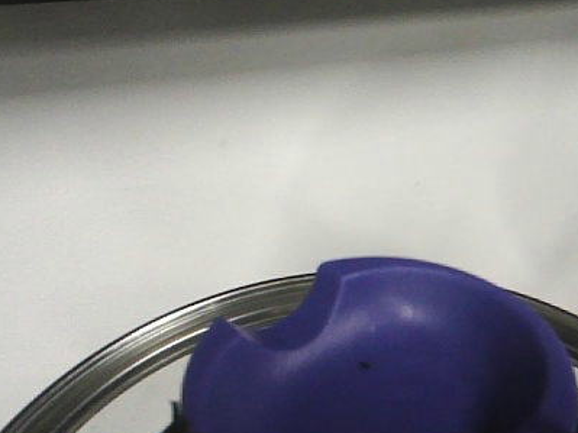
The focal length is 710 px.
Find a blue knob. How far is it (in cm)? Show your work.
Location: (394, 417)
Opposite edges: (183, 404), (577, 404)
Size in pixels = 577 - 183 = 394 px
True size ≈ 5.8 cm
Depth = focal length * true size / size in pixels = 710 * 5.8 / 394 = 10.5 cm
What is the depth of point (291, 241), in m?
0.36
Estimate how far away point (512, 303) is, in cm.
12.5
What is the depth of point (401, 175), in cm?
37.3
